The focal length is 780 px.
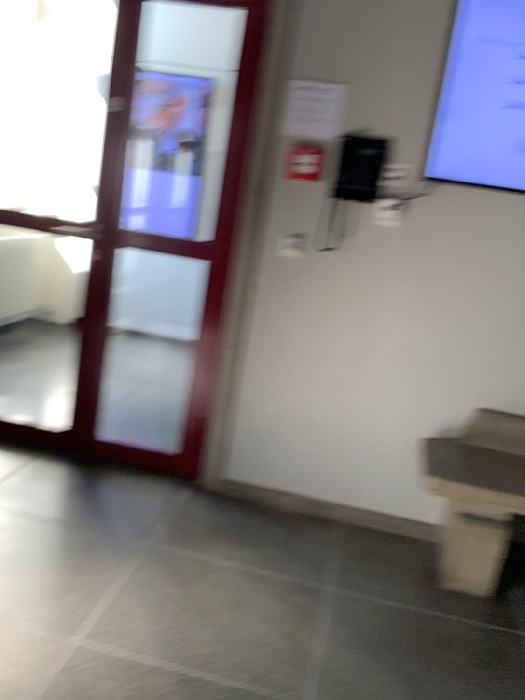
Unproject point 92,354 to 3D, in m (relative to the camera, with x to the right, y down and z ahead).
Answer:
(-0.79, 0.02, 3.58)

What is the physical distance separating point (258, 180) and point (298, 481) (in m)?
1.32

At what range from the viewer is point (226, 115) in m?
3.26

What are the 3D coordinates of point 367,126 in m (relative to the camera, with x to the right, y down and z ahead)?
(0.42, -0.90, 3.16)

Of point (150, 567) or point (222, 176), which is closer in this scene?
point (150, 567)

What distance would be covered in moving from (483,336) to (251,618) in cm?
149

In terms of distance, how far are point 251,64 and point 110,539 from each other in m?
1.98

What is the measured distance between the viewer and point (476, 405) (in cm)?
327

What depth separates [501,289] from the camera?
3174mm

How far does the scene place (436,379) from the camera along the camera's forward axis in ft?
10.8

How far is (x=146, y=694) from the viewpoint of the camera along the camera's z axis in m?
2.09

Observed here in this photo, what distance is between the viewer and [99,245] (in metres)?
3.45

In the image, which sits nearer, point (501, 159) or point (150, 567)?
point (150, 567)

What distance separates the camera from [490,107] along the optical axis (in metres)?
3.00

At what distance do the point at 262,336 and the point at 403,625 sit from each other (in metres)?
1.32

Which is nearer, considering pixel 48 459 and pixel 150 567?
pixel 150 567

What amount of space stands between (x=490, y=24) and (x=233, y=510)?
219 cm

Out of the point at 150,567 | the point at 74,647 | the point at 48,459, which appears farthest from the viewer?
the point at 48,459

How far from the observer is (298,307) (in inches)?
131

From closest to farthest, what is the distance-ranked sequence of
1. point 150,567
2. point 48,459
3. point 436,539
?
point 150,567 → point 436,539 → point 48,459

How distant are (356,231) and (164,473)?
141cm

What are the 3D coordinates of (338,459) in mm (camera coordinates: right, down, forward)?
(332, 479, 3419)

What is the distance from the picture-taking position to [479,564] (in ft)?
9.59
